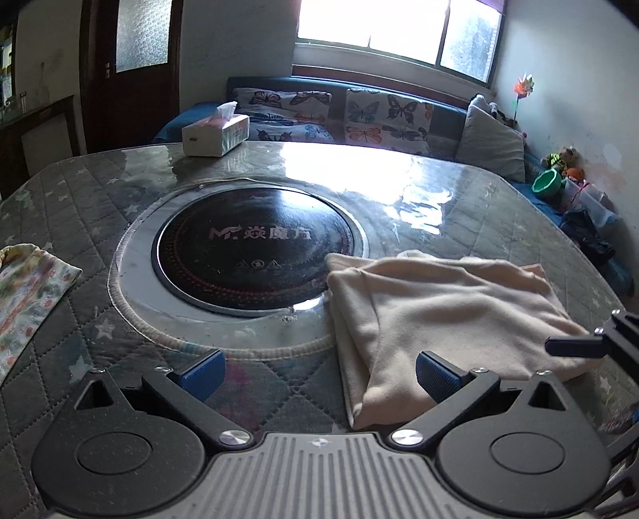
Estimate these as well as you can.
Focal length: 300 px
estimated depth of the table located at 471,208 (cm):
44
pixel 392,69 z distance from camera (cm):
207
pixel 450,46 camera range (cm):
202
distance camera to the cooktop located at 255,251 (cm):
29
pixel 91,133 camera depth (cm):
158
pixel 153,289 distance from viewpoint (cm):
23
